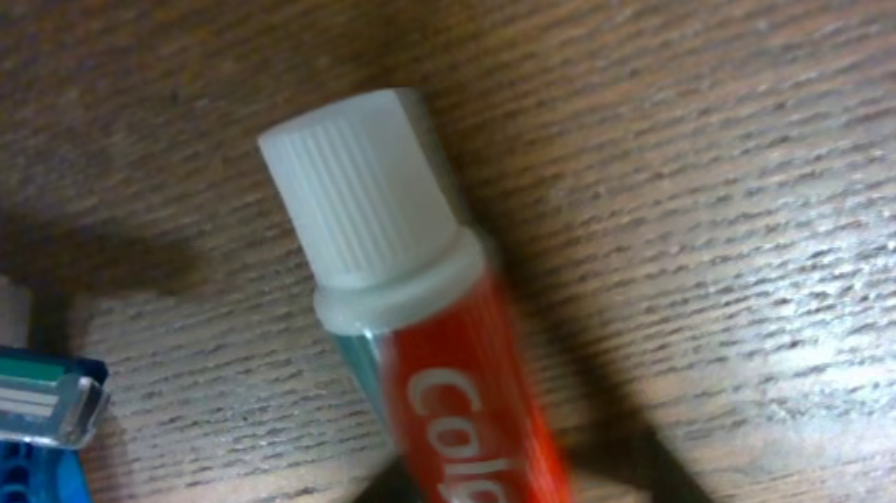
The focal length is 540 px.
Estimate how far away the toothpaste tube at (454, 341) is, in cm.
6.6
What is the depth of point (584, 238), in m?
0.079
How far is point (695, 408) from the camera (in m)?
0.093
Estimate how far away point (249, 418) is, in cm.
9.6
